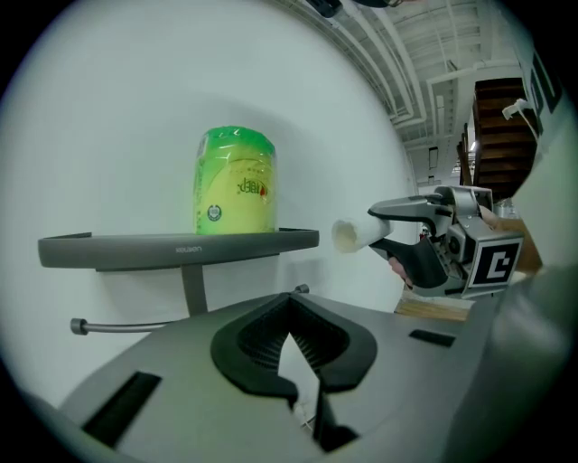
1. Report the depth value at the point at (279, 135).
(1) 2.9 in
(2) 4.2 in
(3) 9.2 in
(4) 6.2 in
(3) 9.2 in
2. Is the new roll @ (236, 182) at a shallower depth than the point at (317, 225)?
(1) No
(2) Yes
(2) Yes
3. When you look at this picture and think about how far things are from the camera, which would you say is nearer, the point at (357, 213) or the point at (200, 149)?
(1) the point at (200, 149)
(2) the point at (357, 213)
(1) the point at (200, 149)
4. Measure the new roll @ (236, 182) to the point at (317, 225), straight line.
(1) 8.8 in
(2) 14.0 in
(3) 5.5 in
(1) 8.8 in
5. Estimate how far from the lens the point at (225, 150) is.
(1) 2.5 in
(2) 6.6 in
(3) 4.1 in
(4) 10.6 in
(3) 4.1 in
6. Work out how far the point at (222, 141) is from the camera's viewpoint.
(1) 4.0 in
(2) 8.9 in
(1) 4.0 in
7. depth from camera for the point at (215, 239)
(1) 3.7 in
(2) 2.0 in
(1) 3.7 in
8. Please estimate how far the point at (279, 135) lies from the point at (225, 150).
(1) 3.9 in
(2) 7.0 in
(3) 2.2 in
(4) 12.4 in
(2) 7.0 in
